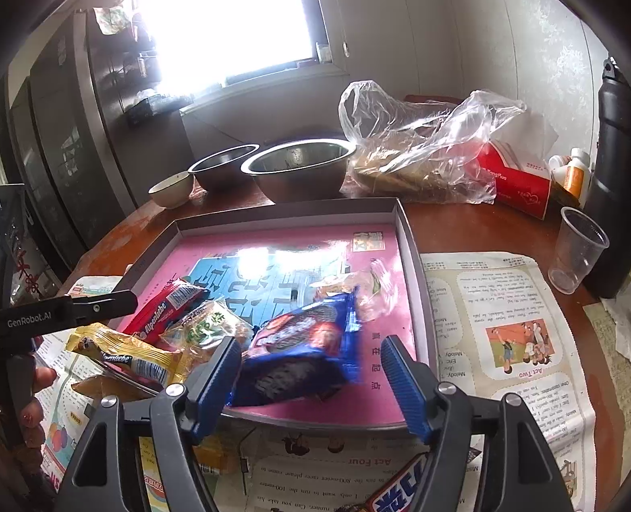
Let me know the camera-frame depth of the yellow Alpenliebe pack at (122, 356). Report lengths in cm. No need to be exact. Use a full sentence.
The yellow Alpenliebe pack at (122, 356) has a depth from the camera of 13 centimetres.
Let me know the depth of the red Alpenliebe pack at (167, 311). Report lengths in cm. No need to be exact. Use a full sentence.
The red Alpenliebe pack at (167, 311) has a depth from the camera of 19 centimetres.
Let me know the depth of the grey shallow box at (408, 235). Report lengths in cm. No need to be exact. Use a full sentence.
The grey shallow box at (408, 235) has a depth from the camera of 21 centimetres.
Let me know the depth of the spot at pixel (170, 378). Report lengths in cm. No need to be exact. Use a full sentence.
The spot at pixel (170, 378) has a depth from the camera of 14 centimetres.
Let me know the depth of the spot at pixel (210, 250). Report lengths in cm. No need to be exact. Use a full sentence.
The spot at pixel (210, 250) has a depth from the camera of 28 centimetres.
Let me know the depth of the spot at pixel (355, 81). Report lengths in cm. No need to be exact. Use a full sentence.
The spot at pixel (355, 81) has a depth from the camera of 100 centimetres.
